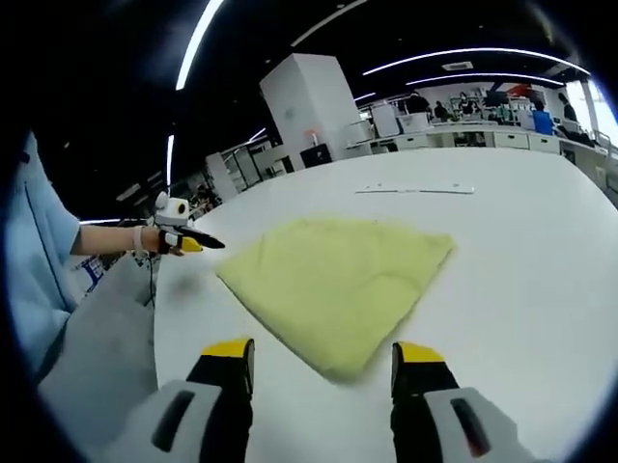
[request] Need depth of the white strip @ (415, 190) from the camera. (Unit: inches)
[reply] 15.5 in
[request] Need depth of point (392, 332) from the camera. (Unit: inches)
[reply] 6.0 in
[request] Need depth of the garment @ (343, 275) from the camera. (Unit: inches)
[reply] 9.3 in
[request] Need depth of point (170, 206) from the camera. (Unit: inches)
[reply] 14.3 in
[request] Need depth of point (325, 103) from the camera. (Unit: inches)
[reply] 93.6 in
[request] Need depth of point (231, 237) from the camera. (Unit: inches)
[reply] 22.0 in
